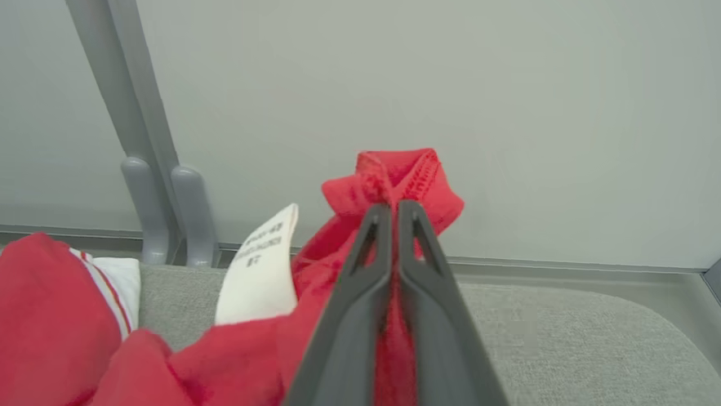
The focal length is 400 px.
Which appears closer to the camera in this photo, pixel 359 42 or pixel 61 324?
pixel 61 324

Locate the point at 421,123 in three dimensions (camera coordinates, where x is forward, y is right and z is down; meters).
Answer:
(0.505, 0.079, -0.101)

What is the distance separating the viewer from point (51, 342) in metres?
0.244

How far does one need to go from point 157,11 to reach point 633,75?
0.539 m

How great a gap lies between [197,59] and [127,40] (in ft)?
0.240

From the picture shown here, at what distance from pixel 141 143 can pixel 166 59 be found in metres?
0.142

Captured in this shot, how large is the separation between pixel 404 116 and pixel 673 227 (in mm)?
512

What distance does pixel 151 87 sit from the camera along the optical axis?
474 millimetres

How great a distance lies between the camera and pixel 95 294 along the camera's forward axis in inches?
10.75

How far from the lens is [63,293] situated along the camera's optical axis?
0.265 m

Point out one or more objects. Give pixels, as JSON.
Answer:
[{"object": "white label", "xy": [263, 265]}, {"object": "jersey", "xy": [389, 188]}]

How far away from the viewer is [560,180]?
0.571 meters

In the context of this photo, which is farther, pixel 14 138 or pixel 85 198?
pixel 85 198

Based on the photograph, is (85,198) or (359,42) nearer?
(359,42)

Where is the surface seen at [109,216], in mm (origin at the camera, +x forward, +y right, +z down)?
(646, -392, 20)

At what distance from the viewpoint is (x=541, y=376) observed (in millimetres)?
269

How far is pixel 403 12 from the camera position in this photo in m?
0.407

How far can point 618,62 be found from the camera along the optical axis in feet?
1.447
